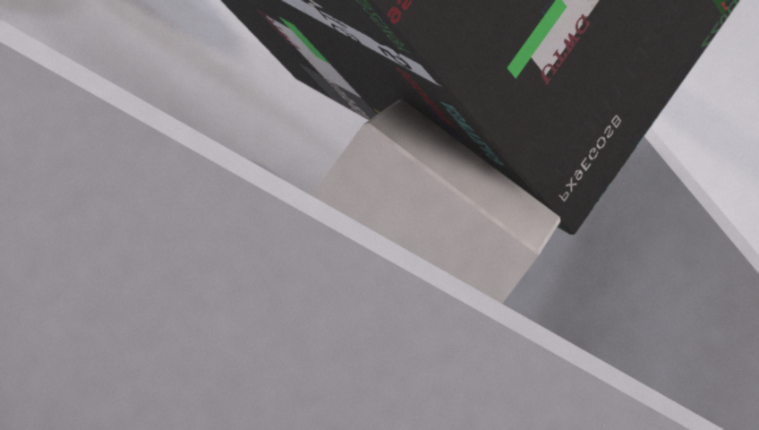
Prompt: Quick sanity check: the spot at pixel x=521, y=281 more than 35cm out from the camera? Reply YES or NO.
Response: YES.

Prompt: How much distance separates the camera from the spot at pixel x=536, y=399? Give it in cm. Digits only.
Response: 48.9

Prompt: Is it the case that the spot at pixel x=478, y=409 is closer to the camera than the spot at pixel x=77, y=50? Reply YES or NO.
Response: YES.

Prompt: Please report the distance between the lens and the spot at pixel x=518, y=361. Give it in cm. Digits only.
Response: 48.4

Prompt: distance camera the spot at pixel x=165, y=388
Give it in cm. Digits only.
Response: 46.8

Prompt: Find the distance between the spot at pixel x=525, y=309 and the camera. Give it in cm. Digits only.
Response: 79.0

